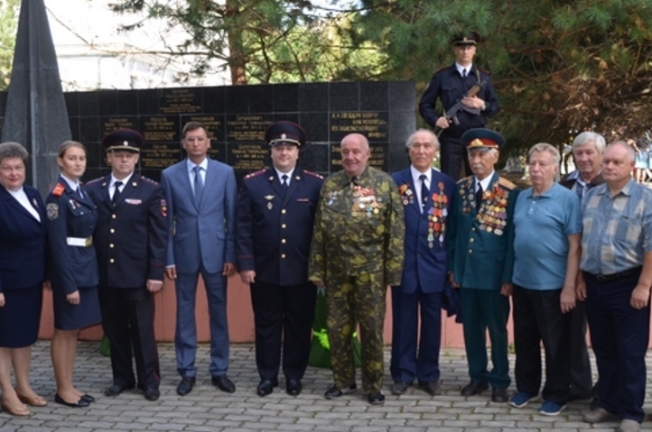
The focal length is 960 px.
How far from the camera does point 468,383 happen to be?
7.12 metres

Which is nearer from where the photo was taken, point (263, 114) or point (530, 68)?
point (263, 114)

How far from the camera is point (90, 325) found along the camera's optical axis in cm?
663

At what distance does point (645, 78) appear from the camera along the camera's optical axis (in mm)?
12987

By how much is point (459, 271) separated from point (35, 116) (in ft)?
14.5

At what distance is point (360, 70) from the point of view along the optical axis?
12741 millimetres

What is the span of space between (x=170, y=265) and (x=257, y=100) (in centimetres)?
365

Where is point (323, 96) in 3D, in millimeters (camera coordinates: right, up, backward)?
(-25, 1237, -9946)

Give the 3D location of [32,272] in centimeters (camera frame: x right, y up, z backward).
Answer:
(-197, -38, -634)

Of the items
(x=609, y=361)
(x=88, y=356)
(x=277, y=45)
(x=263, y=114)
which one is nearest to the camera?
(x=609, y=361)

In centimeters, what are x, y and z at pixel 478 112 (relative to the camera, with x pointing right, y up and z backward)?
(141, 97, -897)

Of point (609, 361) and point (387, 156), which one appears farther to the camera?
point (387, 156)

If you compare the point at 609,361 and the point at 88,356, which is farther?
the point at 88,356

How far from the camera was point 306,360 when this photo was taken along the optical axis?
7079 mm

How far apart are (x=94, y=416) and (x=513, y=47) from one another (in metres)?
6.88

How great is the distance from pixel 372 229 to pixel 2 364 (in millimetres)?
2677

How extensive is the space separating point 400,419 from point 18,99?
4888 mm

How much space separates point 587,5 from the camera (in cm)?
1004

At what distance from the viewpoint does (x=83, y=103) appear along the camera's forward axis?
443 inches

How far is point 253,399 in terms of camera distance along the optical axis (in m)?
6.87

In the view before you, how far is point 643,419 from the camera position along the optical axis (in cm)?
626

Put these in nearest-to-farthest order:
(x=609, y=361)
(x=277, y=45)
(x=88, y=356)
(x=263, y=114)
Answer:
1. (x=609, y=361)
2. (x=88, y=356)
3. (x=263, y=114)
4. (x=277, y=45)

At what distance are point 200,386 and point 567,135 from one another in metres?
9.29
